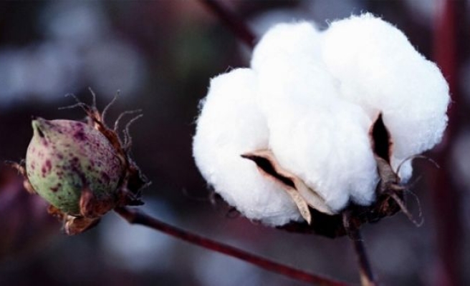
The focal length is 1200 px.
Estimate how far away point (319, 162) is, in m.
0.364
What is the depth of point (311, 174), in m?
0.365
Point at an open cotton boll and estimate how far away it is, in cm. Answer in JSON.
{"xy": [313, 119], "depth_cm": 36.6}
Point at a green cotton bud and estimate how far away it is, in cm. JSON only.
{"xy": [82, 167], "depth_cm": 37.4}
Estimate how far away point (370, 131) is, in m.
0.370
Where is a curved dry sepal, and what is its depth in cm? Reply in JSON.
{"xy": [289, 183], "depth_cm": 37.1}
